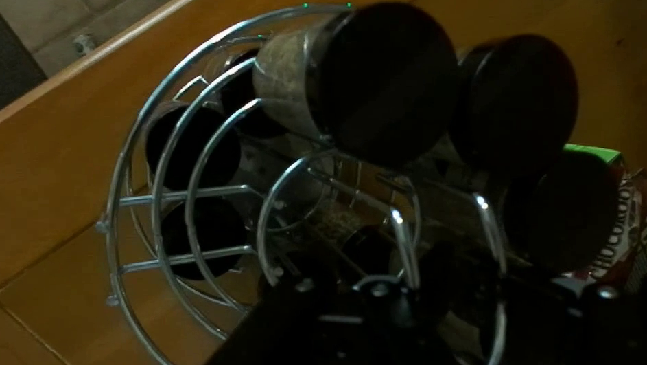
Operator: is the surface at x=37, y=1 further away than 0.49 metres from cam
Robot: Yep.
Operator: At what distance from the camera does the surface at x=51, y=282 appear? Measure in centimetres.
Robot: 35.0
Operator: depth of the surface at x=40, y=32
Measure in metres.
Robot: 1.067
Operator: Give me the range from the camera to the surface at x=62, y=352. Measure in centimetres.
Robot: 36.0
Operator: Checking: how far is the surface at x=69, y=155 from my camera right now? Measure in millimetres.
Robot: 339
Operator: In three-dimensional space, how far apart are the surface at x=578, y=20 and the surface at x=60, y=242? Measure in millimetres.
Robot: 438
